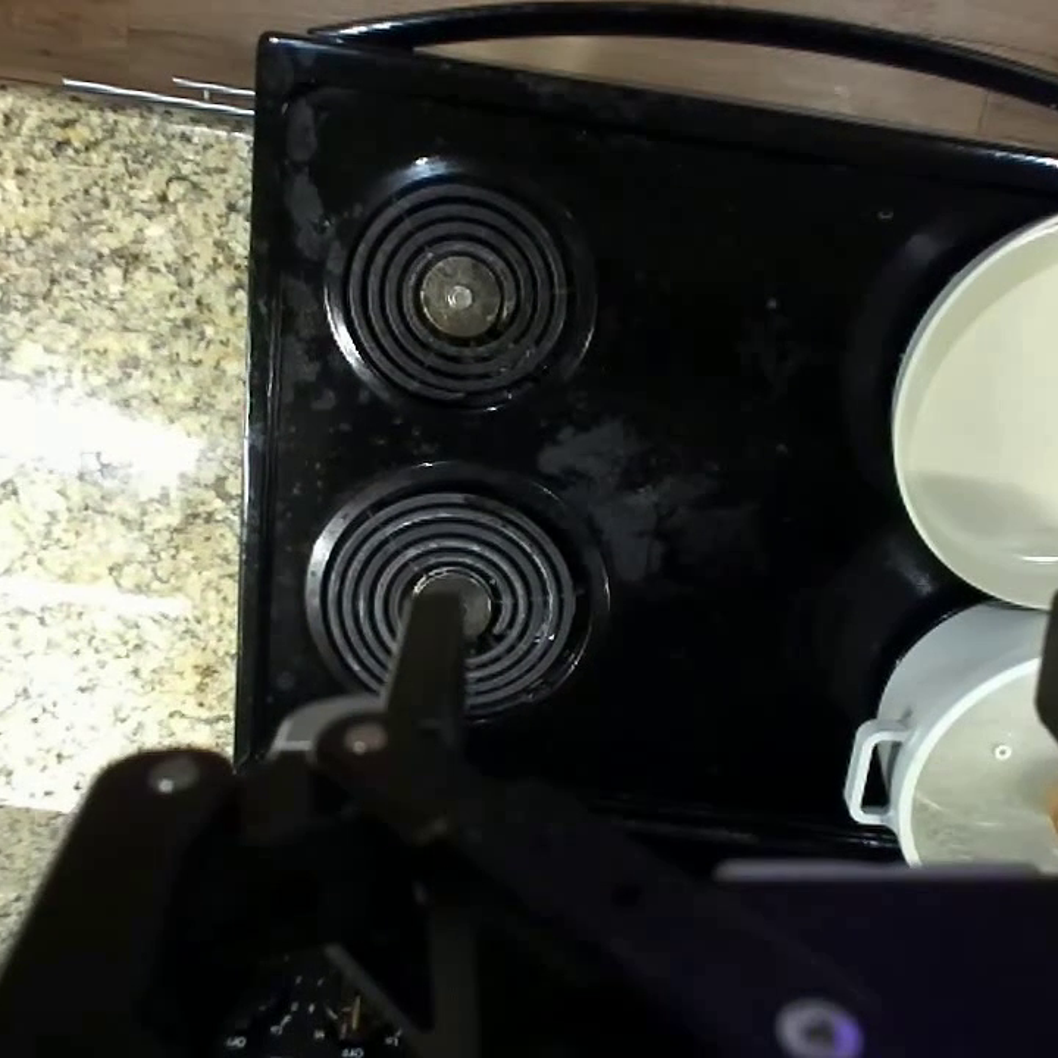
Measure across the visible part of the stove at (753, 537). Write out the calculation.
Physical span ≈ 56.1 cm
Opposite edges: (707, 834), (820, 117)
Apparent span = √((820 - 707)² + (834 - 117)²) = 726 px
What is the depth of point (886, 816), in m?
0.798
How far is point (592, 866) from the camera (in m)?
0.088
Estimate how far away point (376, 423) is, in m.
0.781
